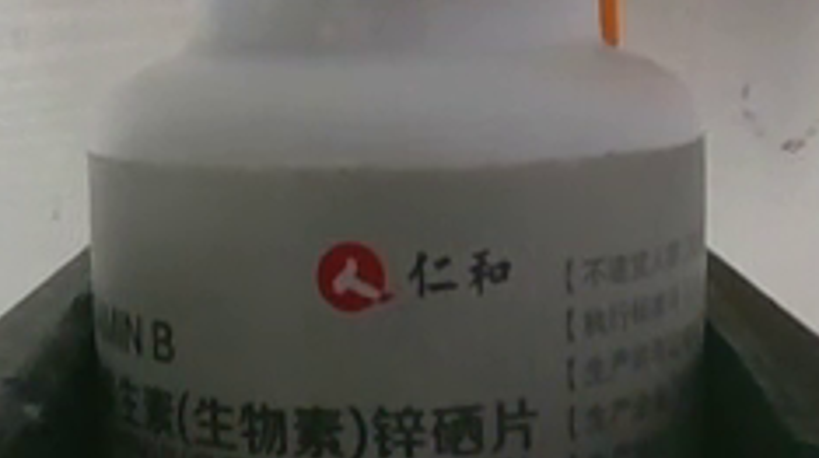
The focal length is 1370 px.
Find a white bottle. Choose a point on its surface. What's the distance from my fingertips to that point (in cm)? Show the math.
Where the fingertips would meet: at (408, 245), depth ~ 14.9 cm
White bottle: at (397, 215), depth ~ 9.1 cm
Ahead = object depth - fingertip depth = 9.1 - 14.9 = -5.8 cm
Right of the fingertips ~ 0.0 cm
Down from the fingertips ~ -0.9 cm
Straight-line distance = sqrt(ahead**2 + right**2 + down**2) = sqrt((-5.8)**2 + 0.0**2 + (-0.9)**2) = 5.9 cm
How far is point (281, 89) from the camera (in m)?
0.095
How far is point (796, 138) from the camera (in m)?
0.195
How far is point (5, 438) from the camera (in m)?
0.086
